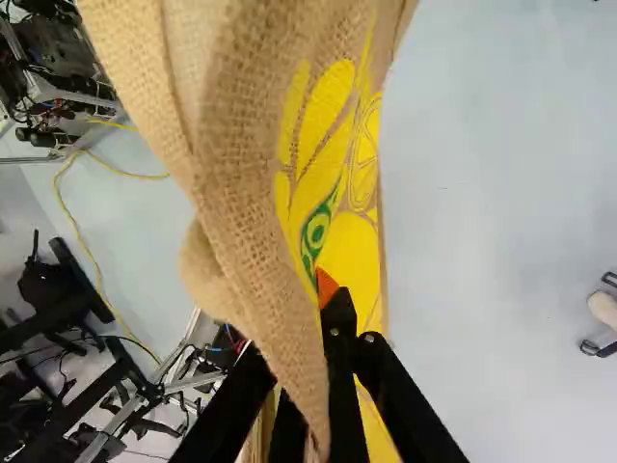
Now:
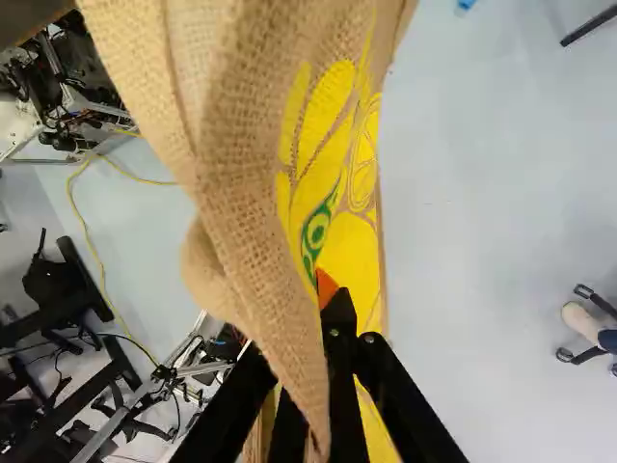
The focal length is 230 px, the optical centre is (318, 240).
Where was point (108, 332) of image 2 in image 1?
[110, 333]
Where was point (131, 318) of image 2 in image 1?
[132, 319]
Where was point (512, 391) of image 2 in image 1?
[531, 385]
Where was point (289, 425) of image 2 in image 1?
on the gripper
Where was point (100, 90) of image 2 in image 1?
[73, 77]
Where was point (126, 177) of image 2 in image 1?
[113, 173]
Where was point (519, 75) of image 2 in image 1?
[544, 37]
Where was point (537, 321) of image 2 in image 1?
[560, 313]
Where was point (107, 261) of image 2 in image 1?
[102, 262]
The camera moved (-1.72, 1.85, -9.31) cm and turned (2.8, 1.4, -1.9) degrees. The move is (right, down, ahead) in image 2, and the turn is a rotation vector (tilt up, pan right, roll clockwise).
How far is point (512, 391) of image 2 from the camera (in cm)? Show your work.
Match in image 1: (531, 385)
Lens distortion: too large to triangulate
Estimated depth ≈ 131.3 cm
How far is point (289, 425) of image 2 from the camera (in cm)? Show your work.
Match in image 1: it moves with the camera, so can't triangulate
Estimated depth ≈ 8.5 cm
